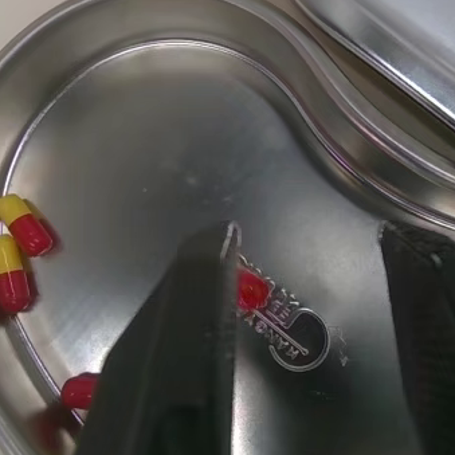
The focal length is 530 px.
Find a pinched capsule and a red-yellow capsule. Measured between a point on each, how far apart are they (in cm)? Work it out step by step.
Pinched capsule: pixel (31, 235), depth ≈ 13.7 cm
Red-yellow capsule: pixel (4, 261), depth ≈ 13.4 cm
Difference across the image ≈ 0.8 cm
Depth difference = 13.7 − 13.4 = 0.3 cm
Distance = √(difference across the image² + depth difference²) = √(0.8² + 0.3²) = 0.9 cm
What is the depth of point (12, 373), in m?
0.126
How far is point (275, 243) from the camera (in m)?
0.143
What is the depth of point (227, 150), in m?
0.149
